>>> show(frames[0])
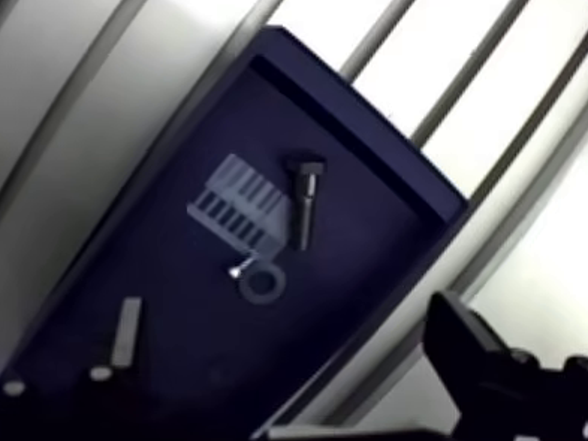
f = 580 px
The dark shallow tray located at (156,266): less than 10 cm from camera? No
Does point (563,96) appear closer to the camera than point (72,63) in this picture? No
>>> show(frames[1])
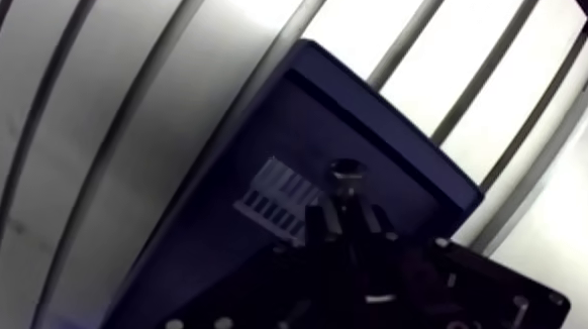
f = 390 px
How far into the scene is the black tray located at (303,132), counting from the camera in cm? ~19.4 cm
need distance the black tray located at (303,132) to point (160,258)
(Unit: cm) ~11.0 cm
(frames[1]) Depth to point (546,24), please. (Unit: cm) ~19.0 cm
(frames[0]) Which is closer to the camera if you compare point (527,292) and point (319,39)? Point (319,39)
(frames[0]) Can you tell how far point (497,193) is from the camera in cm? ~30.6 cm
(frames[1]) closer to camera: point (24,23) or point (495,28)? Point (24,23)
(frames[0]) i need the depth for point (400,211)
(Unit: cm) ~28.9 cm
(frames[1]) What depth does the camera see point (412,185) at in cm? ~21.1 cm
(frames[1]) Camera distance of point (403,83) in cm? ~19.7 cm
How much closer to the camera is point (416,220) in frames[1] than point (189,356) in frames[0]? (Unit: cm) 7.5 cm
